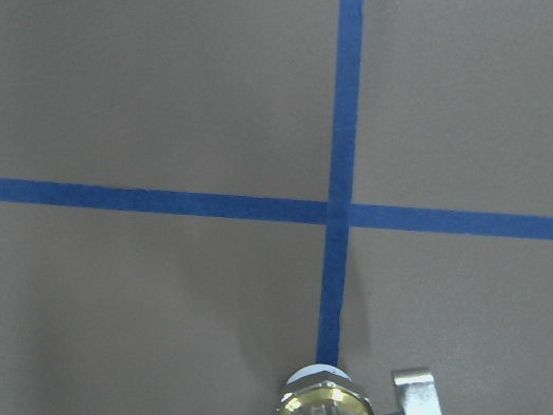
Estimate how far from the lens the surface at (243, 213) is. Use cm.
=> 21.1 centimetres.
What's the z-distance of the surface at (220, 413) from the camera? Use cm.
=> 22.4 centimetres.
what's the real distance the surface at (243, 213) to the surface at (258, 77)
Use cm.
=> 5.7 centimetres.
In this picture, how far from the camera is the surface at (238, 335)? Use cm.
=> 21.8 centimetres.
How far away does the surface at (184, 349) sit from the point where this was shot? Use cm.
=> 22.1 centimetres.
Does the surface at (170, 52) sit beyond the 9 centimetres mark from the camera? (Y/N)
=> Y.
